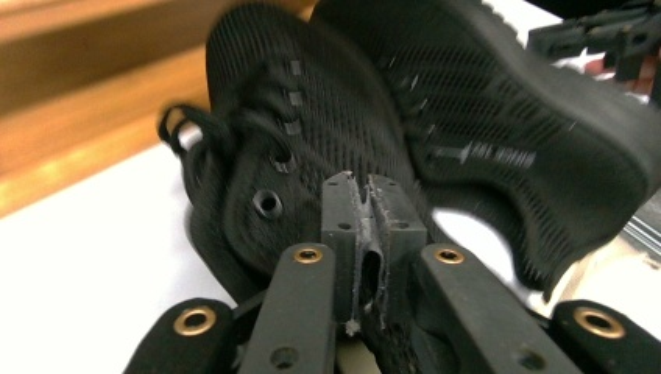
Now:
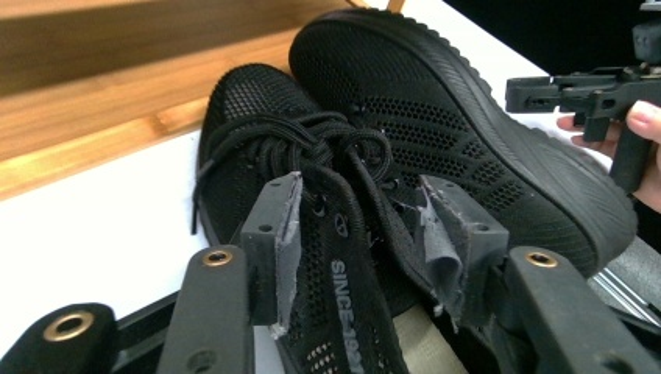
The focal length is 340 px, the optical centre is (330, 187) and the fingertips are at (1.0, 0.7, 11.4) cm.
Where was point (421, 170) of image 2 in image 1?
[456, 115]
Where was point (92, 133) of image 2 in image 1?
[125, 125]
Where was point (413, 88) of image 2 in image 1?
[439, 36]
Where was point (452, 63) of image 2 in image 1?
[474, 11]
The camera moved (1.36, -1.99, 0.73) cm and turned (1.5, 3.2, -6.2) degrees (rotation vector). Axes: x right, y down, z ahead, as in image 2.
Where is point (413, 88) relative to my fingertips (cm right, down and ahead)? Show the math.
Match in image 1: (439, 36)
Lens distortion: small
Corrected for the turn = (439, 36) rotated by (-1.5, -3.2, 6.2) degrees = (432, 60)
Shift in y = 60 - 88 = -28 px
Pixels from centre = 60 - 187 = -127 px
Depth = (focal length * move down - pixels from centre * move ahead) / shift = (340 * (-1.99) - (-127) * 0.73) / (-28) = (-676.6 - (-92.71)) / (-28) = -583.89 / (-28) = 20.9 cm
Right of the camera = (x - centre x) * depth / focal length = (413 - 330) * 20.9 / 340 = 5.1 cm
Down from the camera = (y - centre y) * depth / focal length = (88 - 187) * 20.9 / 340 = -6.1 cm
Offset = (right, down, depth) - fingertips = (5.1, -6.1, 20.9) - (1.0, 0.7, 11.4) = (4.1, -6.8, 9.5) cm
Would closing now pinch that exact spot? no
